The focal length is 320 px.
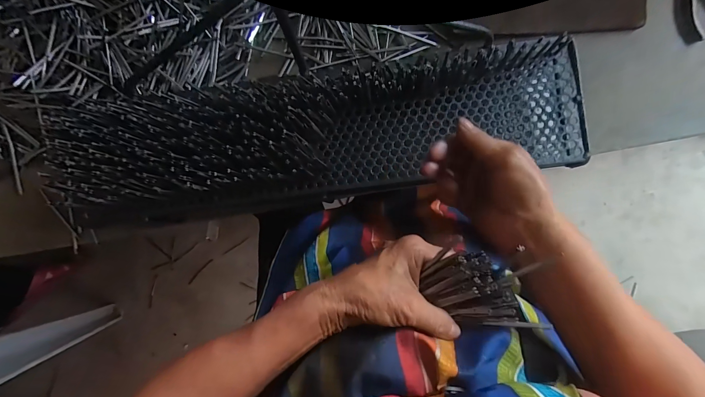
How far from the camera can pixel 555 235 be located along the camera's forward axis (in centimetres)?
25.6

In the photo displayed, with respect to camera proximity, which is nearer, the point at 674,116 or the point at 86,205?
the point at 86,205

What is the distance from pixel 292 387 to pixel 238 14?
1.584 feet

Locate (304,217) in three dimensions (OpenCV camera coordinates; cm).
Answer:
(-7.3, 2.9, 49.3)

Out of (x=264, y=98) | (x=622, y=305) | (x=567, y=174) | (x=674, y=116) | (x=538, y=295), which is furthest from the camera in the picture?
(x=567, y=174)

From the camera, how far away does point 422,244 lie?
11.04 inches

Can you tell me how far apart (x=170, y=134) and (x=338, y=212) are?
26.6 cm

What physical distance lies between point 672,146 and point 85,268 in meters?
1.70

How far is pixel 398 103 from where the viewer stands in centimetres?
38.4

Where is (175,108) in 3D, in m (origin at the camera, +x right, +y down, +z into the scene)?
(-0.192, -0.098, 0.352)

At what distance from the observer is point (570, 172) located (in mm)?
919

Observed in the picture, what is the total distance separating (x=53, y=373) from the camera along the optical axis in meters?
0.95

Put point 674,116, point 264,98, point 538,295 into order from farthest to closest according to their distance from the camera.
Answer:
point 674,116
point 264,98
point 538,295

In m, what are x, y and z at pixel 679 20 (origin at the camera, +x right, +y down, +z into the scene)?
(0.439, -0.239, 0.436)

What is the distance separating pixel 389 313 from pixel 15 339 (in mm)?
883

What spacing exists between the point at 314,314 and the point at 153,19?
474 millimetres

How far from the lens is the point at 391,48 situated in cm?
46.5

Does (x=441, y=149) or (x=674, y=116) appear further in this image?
(x=674, y=116)

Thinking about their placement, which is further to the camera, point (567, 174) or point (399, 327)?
point (567, 174)

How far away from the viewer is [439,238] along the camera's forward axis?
1.483 ft

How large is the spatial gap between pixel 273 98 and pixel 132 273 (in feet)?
3.02

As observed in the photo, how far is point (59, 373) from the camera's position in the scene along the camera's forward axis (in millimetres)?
966

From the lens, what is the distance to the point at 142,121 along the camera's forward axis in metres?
0.35
